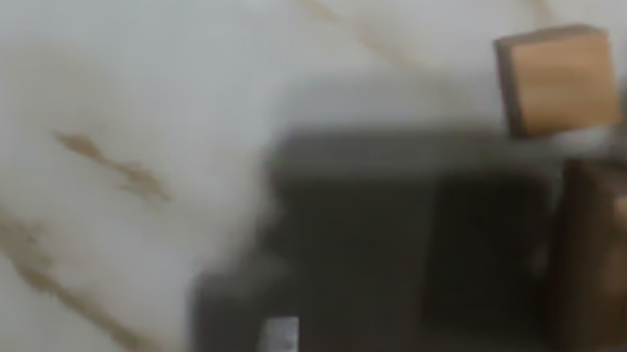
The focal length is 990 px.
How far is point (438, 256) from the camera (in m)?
0.346
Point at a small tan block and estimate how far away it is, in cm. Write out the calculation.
Pixel: (557, 60)
Opposite edges: (550, 29), (567, 131)
Apparent size = √((567 − 550)² + (131 − 29)²) = 103 px
Real size ≈ 3.3 cm
Distance from the camera = focal length × real size / apparent size = 990 × 3.3 / 103 = 31.7 cm
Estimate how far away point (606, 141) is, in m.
0.341
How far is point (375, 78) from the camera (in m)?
0.337
